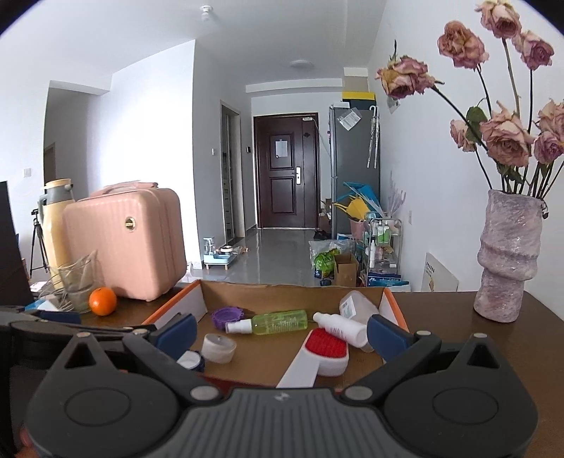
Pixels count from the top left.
From where this photo was taken, how far away is pixel 356,214? Measure in m. Number only. Answer: 2.53
Pixel 179,68 vs pixel 348,293, which is nearer the lens? Answer: pixel 348,293
Please tell me the depth of pixel 160,61 as seen from the camera. Measure in m. Number only. Answer: 2.24
